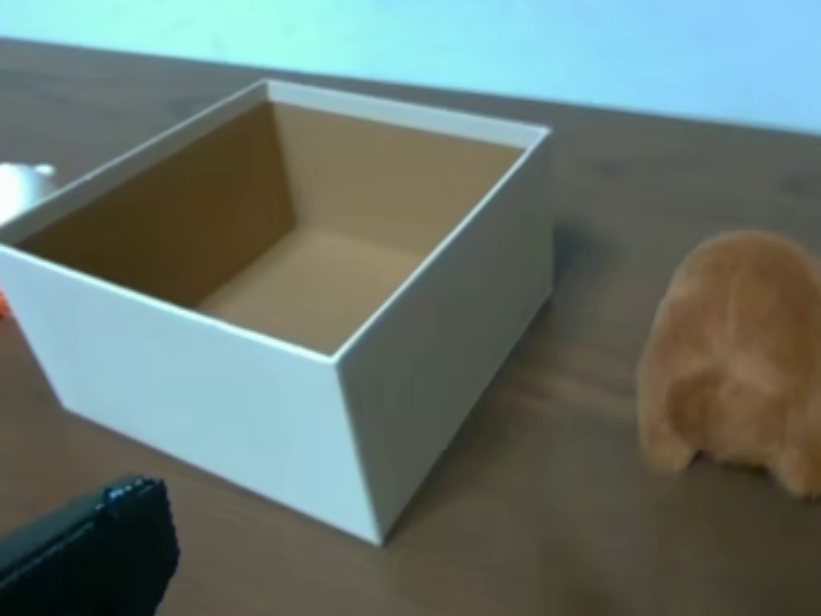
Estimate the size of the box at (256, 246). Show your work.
Real size ≈ 21.3 cm
Edges: (89, 173), (505, 356)
Size in pixels = √((505 − 89)² + (356 − 173)²) = 454 px
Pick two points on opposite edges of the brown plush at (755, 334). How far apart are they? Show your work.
Real size ≈ 9.6 cm
Edges: (730, 462), (776, 236)
Size in pixels = √((776 − 730)² + (462 − 236)²) = 231 px
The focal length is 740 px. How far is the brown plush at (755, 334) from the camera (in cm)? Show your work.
Depth = focal length × real size ÷ size in pixels = 740 × 9.6 ÷ 231 = 30.8 cm
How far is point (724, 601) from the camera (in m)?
0.27
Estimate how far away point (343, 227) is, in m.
0.47
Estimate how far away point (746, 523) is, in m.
0.30
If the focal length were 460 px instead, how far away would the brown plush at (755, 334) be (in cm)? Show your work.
Depth = focal length × real size ÷ size in pixels = 460 × 9.6 ÷ 231 = 19.1 cm
